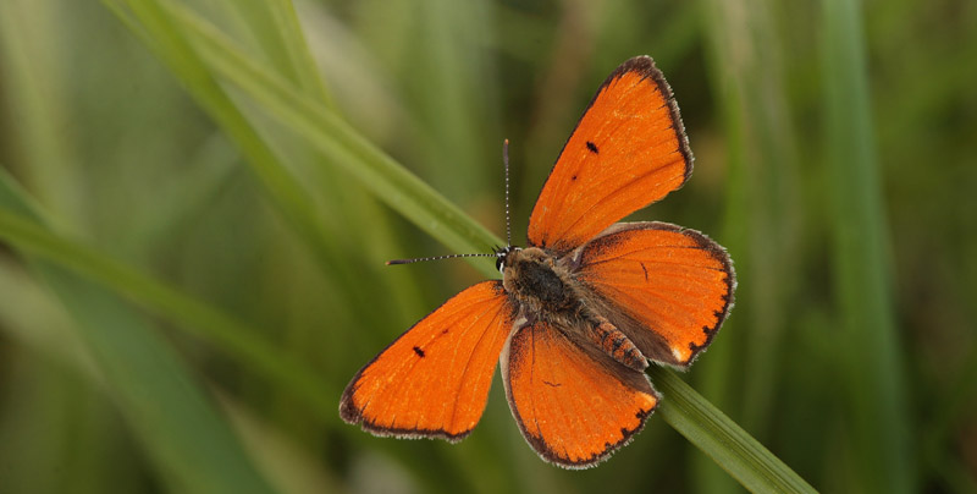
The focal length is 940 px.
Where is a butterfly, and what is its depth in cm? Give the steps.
Position in the image: (570, 298)
Edge pixels: (450, 438), (688, 141)
Apparent span = sqrt((688 - 450)^2 + (438 - 141)^2) = 381 px
Real span: about 2.9 cm
Depth = focal length * real span / apparent span = 940 * 2.9 / 381 = 7.2 cm
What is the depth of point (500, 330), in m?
0.076
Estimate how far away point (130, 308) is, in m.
0.084
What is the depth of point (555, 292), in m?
0.077
